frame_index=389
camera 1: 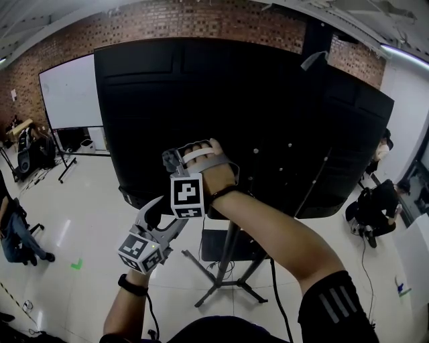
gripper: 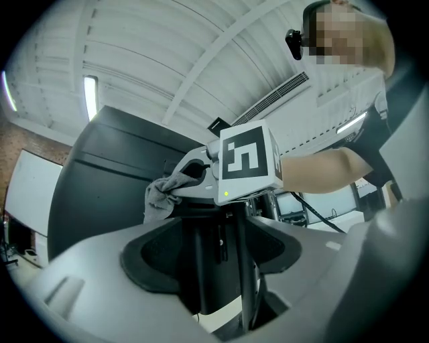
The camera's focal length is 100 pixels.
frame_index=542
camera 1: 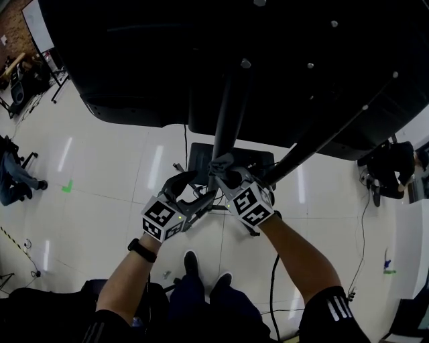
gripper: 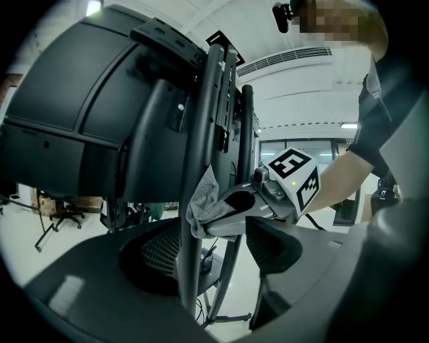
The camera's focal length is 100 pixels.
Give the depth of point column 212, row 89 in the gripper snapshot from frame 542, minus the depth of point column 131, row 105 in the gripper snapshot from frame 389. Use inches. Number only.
-40.7

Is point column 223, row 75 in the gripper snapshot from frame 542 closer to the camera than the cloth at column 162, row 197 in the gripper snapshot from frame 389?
no

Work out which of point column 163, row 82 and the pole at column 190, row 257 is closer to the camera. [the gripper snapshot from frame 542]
pole at column 190, row 257

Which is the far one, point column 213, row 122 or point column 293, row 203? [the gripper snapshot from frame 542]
point column 213, row 122

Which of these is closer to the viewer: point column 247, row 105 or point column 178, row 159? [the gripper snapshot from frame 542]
point column 178, row 159

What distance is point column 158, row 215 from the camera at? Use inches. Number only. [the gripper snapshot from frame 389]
6.4

